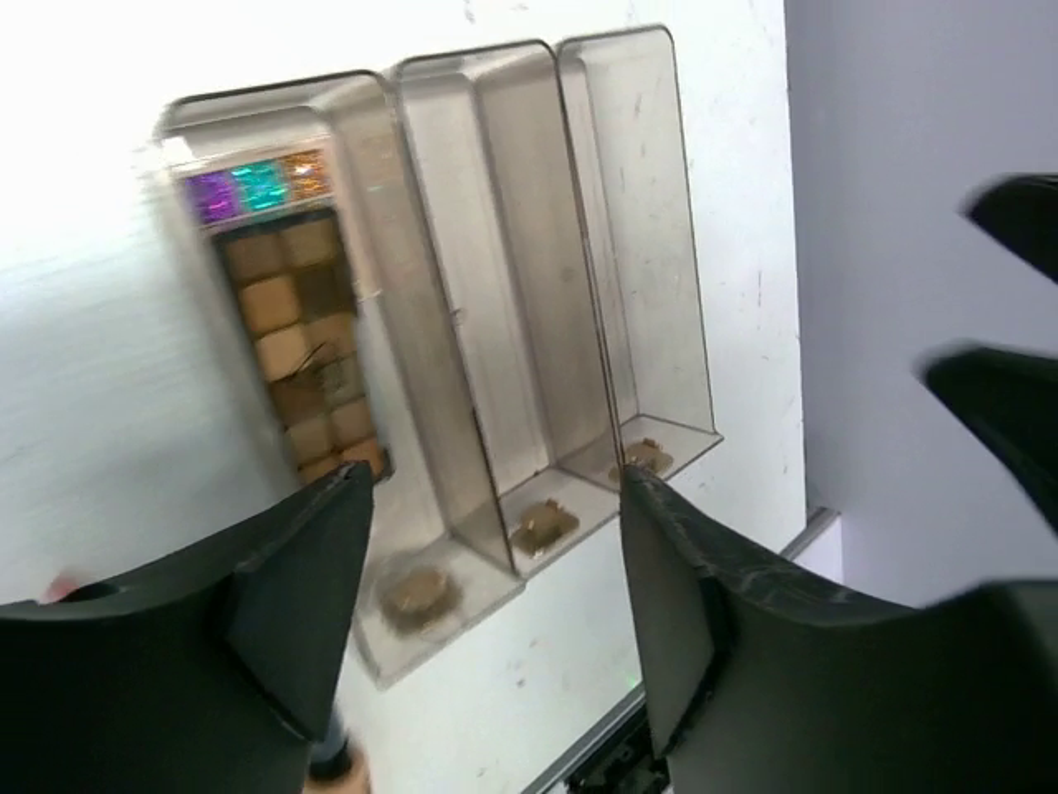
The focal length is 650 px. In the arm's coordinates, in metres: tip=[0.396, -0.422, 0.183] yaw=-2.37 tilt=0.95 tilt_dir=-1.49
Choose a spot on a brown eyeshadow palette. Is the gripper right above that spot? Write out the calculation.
Brown eyeshadow palette: pixel (285, 265)
Where the gripper would land: (259, 386)
Error right in the picture ≈ 0.011 m
Error up in the picture ≈ 0.048 m
Picture right, in the arm's axes = (cos(yaw), sin(yaw)) = (cos(-2.37), sin(-2.37)) = (-0.717, -0.697)
Picture up, in the arm's axes = (-sin(yaw), cos(yaw)) = (0.697, -0.717)
Move = error right * picture right + error up * picture up = 0.011 * (-0.717, -0.697) + 0.048 * (0.697, -0.717) = (0.026, -0.042) m
Target = tip + move = (0.396, -0.422) + (0.026, -0.042) = (0.422, -0.464) m
Distance to move = sqrt(0.026^2 + (-0.042)^2) = 0.049 m
Lined up (within 0.02 m)? 0.049 >= 0.02, so no
